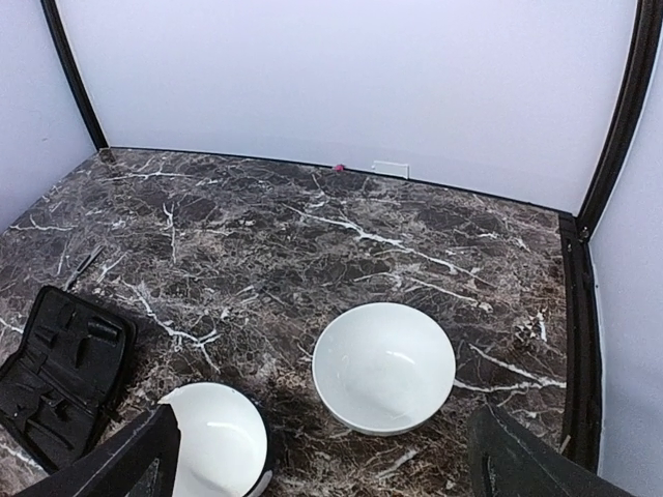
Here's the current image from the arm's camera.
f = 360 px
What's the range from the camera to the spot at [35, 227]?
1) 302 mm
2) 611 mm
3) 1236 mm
2

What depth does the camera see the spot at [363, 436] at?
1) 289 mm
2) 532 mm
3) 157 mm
1

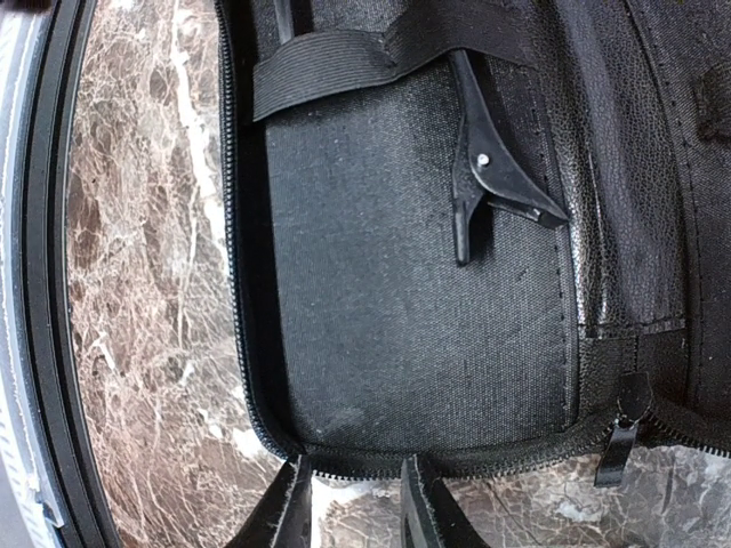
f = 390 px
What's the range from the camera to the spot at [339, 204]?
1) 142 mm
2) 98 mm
2

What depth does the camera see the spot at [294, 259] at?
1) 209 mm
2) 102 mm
2

